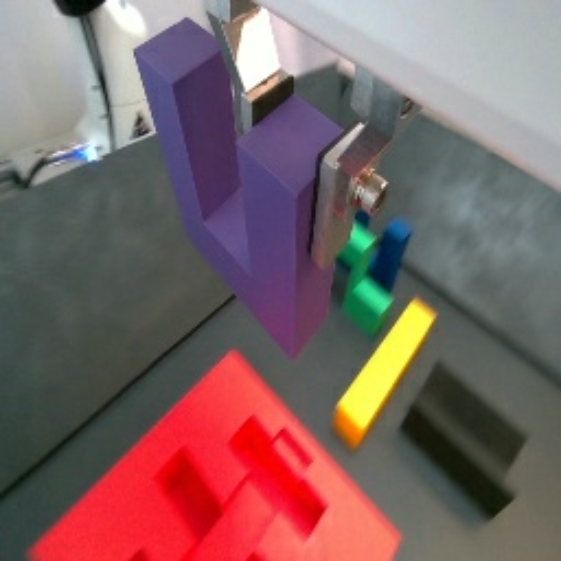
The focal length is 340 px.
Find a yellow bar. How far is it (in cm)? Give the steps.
Position in the image: (358, 410)
Edge pixels: (339, 438), (423, 304)
Span in pixels = sqrt((423 - 339)^2 + (438 - 304)^2) = 158 px
True span: about 20.7 cm
Distance = focal length * true span / span in pixels = 340 * 20.7 / 158 = 44.5 cm
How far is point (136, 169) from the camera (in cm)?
44.4
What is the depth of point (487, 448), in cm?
42.7
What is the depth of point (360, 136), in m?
0.117
